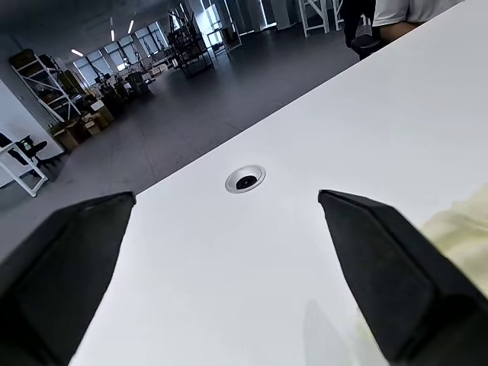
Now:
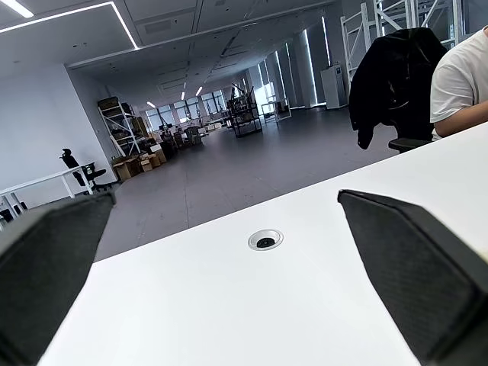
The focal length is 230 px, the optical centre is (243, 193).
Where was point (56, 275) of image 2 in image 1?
on the gripper
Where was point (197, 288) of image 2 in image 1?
[177, 249]
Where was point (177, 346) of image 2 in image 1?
[167, 320]
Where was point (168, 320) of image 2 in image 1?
[151, 292]
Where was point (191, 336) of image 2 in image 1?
[181, 305]
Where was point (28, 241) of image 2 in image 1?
on the gripper
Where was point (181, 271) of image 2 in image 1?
[155, 234]
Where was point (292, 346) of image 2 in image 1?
[305, 290]
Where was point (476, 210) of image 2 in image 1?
[474, 98]
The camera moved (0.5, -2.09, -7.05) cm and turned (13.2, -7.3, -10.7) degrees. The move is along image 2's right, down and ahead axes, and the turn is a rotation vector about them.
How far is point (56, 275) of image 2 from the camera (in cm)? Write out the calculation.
Match in image 1: it moves with the camera, so can't triangulate
Estimated depth: about 6.5 cm
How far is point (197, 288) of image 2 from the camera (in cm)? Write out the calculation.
Match in image 1: (177, 249)
Lens distortion: small
Without the rotation = (177, 249) rotated by (-13.2, 7.3, 10.7) degrees = (189, 295)
Disparity in x = 189 - 197 = -8 px, too small to triangulate
Estimated depth: about 35.5 cm
